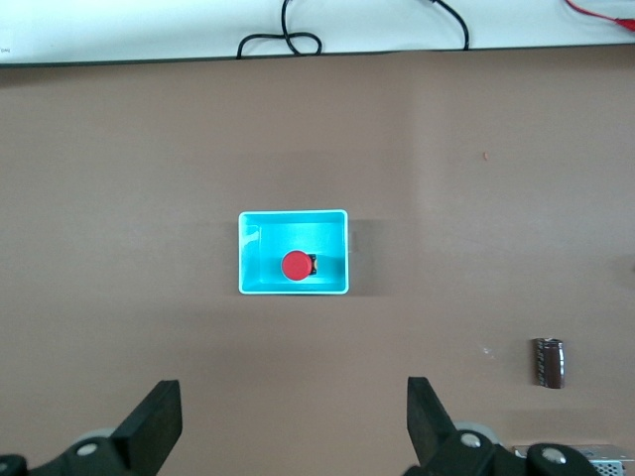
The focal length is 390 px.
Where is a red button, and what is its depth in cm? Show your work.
Location: (296, 263)
Endpoints: (282, 265), (312, 265)
Apparent size = 312 - 282 = 30 px
Real size ~ 3.8 cm
Distance from the camera = focal length * real size / apparent size = 390 * 3.8 / 30 = 49.4 cm
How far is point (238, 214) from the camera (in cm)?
58.1
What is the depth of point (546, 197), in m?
0.535
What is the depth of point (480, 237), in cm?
54.2
